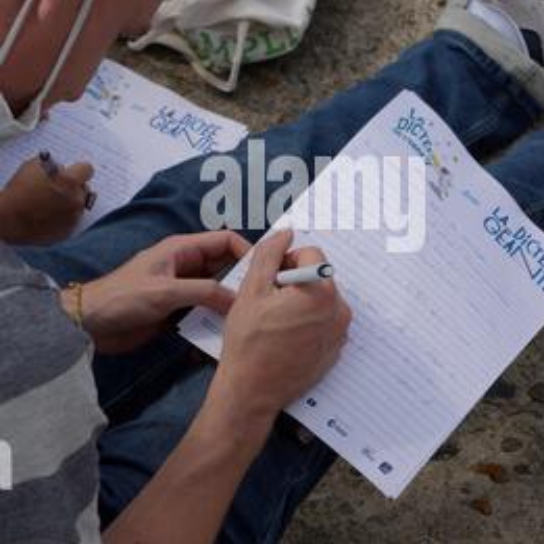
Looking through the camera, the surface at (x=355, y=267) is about 1.67 metres away.
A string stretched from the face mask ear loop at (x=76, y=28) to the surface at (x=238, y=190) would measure 0.33 metres.
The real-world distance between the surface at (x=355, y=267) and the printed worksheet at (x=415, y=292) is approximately 0.05 metres.
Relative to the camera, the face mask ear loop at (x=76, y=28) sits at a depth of 1.48 metres.
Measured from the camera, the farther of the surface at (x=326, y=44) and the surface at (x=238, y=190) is the surface at (x=326, y=44).
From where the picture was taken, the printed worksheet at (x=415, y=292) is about 1.67 metres away.
